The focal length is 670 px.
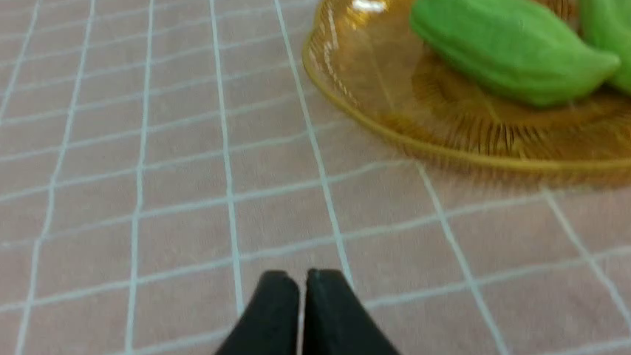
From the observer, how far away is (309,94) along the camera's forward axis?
39.1cm

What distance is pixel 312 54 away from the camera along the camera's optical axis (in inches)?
14.33

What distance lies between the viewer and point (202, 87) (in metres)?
0.414

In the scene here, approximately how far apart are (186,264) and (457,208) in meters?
0.126

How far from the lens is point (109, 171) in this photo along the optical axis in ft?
1.191

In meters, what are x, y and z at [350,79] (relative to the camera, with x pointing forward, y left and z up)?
(0.382, -0.020, 0.056)

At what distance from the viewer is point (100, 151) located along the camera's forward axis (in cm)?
37.9

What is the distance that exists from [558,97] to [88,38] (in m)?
0.333

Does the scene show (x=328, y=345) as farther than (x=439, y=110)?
No

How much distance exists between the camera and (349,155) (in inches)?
13.55

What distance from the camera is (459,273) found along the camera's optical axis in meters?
0.279

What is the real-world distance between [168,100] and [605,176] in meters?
0.249

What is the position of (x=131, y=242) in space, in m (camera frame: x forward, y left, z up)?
(0.320, 0.089, -0.031)

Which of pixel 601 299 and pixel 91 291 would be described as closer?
pixel 601 299

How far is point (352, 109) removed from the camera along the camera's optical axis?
32.0 centimetres

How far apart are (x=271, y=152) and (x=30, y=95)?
7.52 inches

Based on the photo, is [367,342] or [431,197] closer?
[367,342]
